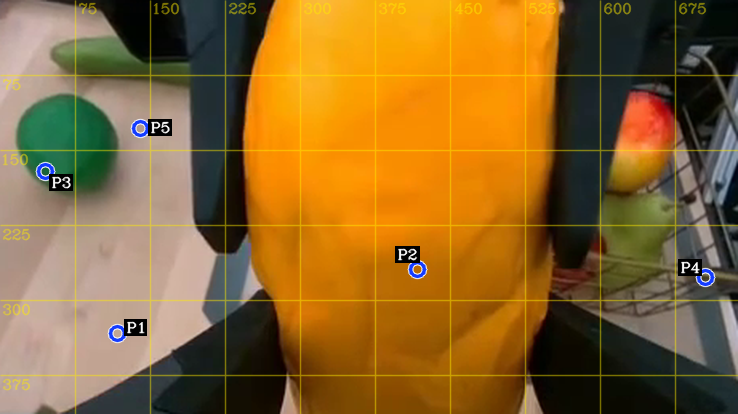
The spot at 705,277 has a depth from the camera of 32.0 centimetres.
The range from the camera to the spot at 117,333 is 35.3 centimetres.
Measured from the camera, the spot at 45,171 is 36.7 centimetres away.
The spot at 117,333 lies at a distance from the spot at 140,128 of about 18.7 centimetres.
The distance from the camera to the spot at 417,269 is 7.8 centimetres.
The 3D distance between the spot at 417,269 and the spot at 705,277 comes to 31.7 centimetres.
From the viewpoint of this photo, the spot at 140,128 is 45.2 centimetres away.
